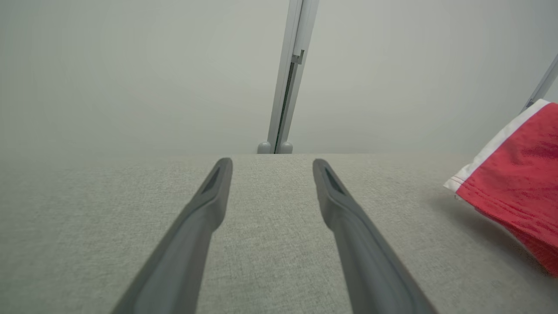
Q: Looking at this photo, is the point at x=153, y=279 or the point at x=403, y=122 farther from where the picture was taken?
A: the point at x=403, y=122
Q: The point at x=263, y=276 further away than the point at x=425, y=211?
A: nope
Q: In this picture, how far from the camera is the point at x=303, y=230? Roughly is fine.
A: 196 millimeters
Q: Distance of the point at x=430, y=291 from the lens? Roughly is fine.
A: 157 millimeters
Q: Can you tell if the point at x=69, y=137 is more than 200 millimeters away from the camera?
A: yep
